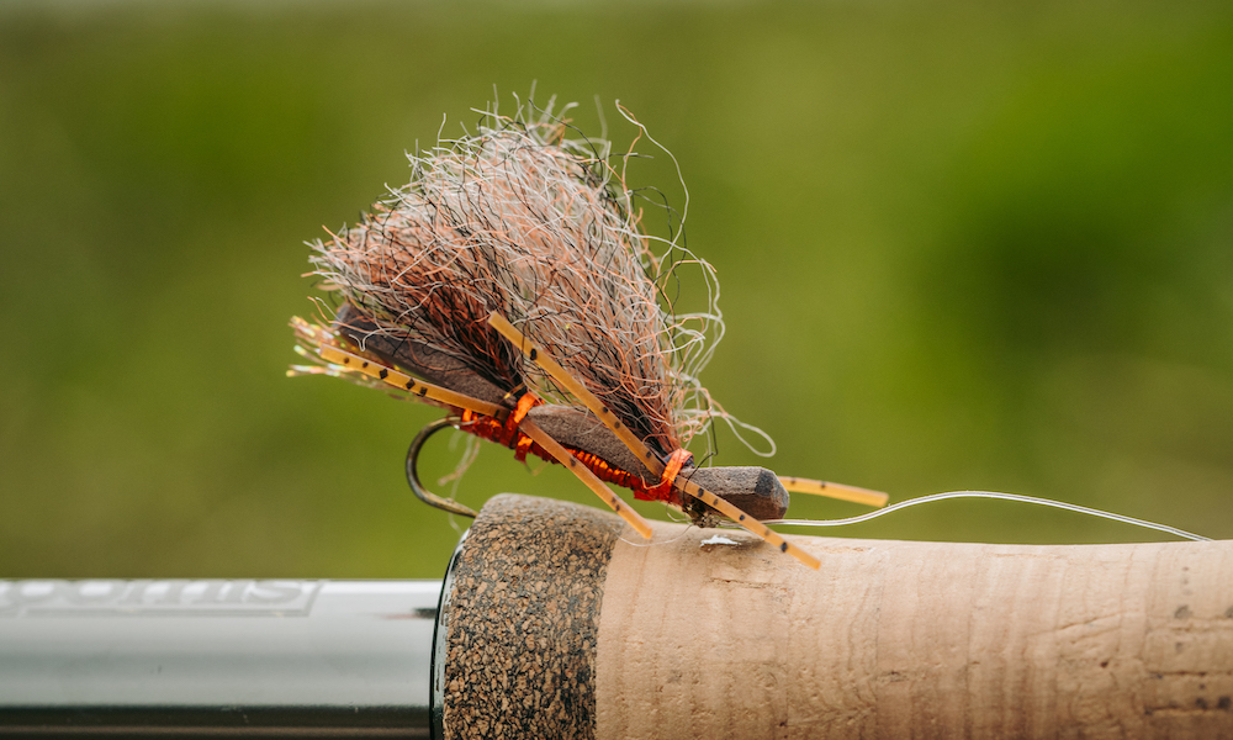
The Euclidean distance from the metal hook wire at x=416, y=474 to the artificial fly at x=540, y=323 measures 0.6 inches.
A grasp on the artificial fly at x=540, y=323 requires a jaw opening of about 1.3 inches.
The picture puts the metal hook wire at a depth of 2.6 inches.
